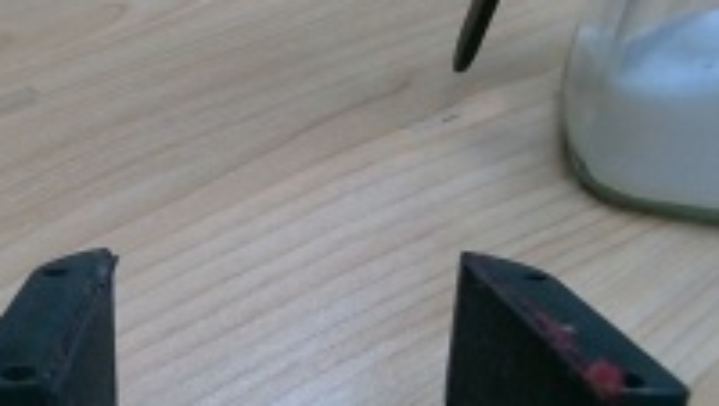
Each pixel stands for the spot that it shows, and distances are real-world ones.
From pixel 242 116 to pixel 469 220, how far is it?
2.79 inches

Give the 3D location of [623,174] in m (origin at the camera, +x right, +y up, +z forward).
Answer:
(0.063, 0.006, 0.207)

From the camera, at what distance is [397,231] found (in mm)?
195

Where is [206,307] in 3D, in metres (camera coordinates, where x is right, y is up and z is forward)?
(-0.033, -0.023, 0.167)

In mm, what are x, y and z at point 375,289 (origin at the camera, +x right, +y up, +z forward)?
(3, -20, 178)

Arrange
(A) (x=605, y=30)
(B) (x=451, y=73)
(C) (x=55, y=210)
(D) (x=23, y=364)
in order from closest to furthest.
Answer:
(D) (x=23, y=364) → (C) (x=55, y=210) → (A) (x=605, y=30) → (B) (x=451, y=73)

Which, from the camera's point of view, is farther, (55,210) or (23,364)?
(55,210)

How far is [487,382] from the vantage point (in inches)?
3.80

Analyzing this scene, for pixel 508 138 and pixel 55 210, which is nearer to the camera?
pixel 55 210

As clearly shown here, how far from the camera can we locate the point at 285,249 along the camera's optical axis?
7.25 inches

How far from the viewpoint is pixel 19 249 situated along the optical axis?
17.2cm

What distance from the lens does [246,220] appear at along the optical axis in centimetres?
19.1

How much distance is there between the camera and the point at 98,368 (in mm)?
86

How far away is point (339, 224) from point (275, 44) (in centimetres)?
8.8

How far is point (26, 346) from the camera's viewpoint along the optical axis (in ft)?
0.236

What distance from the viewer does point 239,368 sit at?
15.5 centimetres

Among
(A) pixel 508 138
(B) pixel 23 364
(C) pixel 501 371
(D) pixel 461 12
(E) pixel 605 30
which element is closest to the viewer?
(B) pixel 23 364

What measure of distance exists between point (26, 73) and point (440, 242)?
0.445ft

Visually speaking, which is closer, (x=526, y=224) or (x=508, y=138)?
(x=526, y=224)

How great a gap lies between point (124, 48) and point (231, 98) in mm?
46

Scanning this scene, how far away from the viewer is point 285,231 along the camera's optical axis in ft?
0.621

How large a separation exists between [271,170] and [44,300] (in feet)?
0.414

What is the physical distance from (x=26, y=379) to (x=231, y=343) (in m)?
0.094
